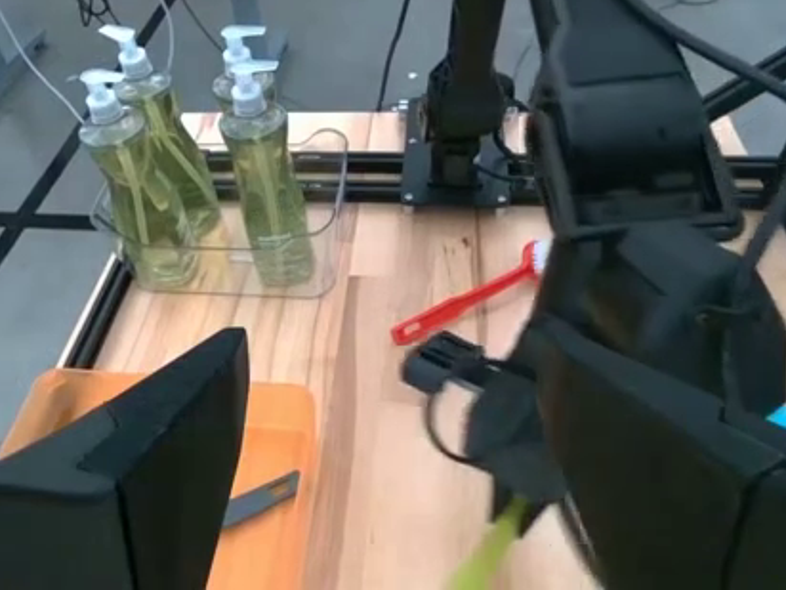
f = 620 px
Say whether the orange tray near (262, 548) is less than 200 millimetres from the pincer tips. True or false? false
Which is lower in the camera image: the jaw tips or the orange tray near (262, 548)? the orange tray near (262, 548)
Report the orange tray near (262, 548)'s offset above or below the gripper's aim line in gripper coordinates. down by 337 millimetres
